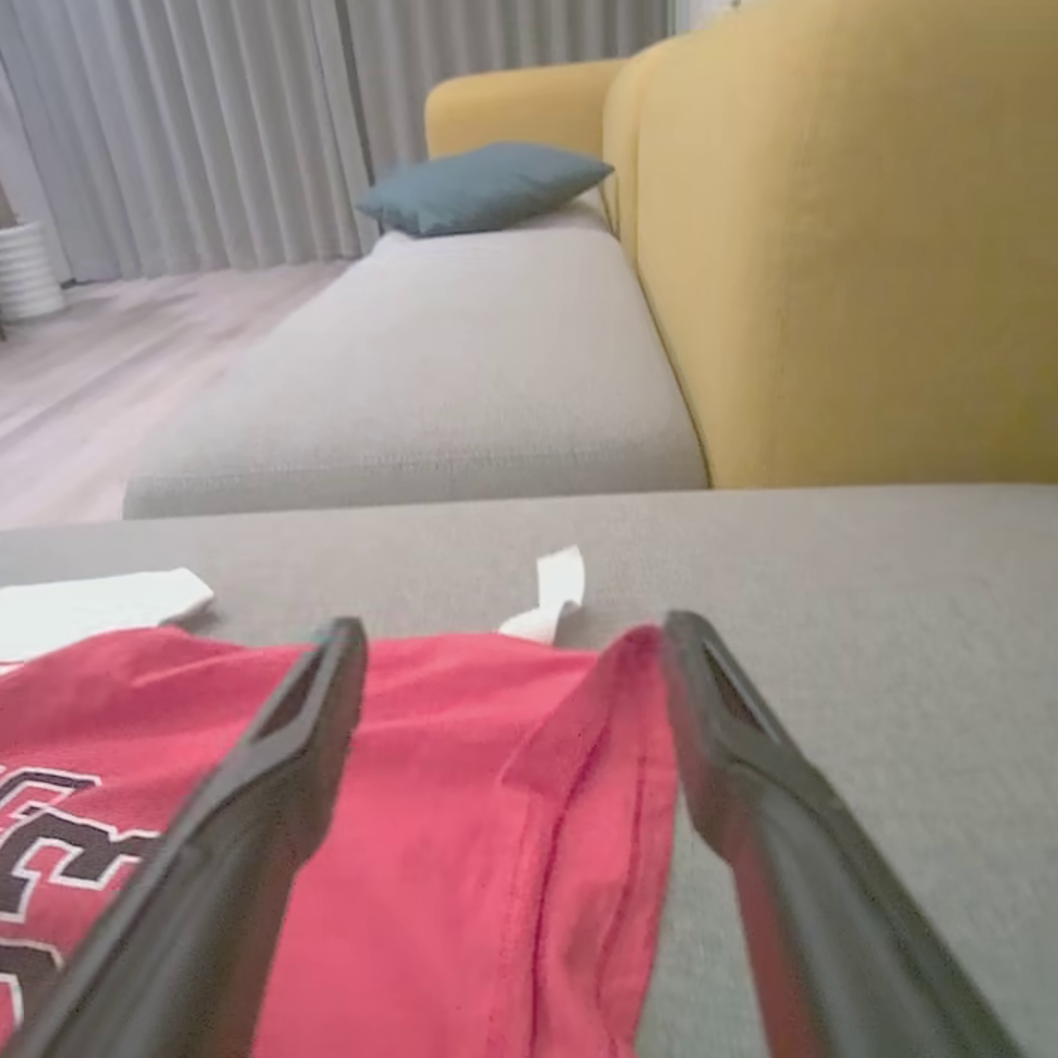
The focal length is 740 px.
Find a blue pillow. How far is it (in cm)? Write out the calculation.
Position in the image: (484, 189)
Endpoints: (376, 219), (594, 159)
Apparent span = √((594 - 376)² + (219 - 159)²) = 226 px
True span ≈ 52.6 cm
Distance from the camera = focal length · true span / apparent span = 740 · 52.6 / 226 = 172.2 cm
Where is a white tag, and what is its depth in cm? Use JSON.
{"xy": [532, 626], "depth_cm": 32.7}
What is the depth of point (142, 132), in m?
3.430
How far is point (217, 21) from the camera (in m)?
3.164
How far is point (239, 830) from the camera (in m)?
0.072
